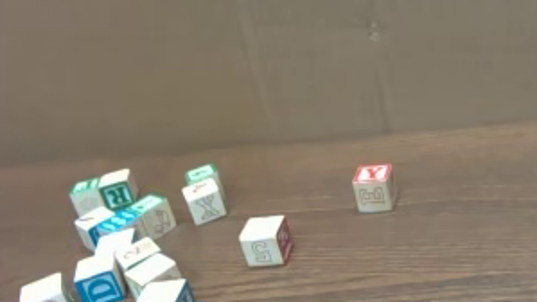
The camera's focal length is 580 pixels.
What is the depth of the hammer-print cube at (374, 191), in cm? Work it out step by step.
Real size ≈ 3.9 cm
Opposite edges: (374, 166), (374, 211)
Size in pixels = 211 - 166 = 45 px
Depth = focal length × real size / size in pixels = 580 × 3.9 / 45 = 50.3 cm
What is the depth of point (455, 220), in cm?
46.7
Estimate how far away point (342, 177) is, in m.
0.581
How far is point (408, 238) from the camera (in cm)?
45.9
